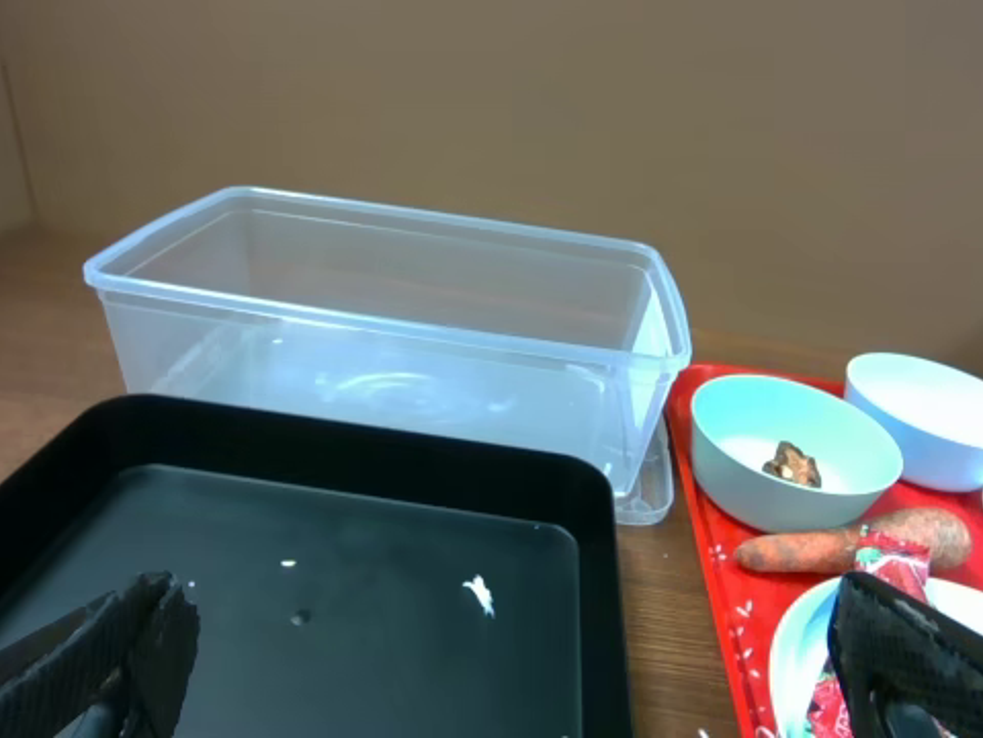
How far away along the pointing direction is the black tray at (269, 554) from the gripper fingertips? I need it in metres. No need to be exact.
0.18 metres
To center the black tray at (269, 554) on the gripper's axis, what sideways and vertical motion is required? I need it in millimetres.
Left 116 millimetres, down 146 millimetres
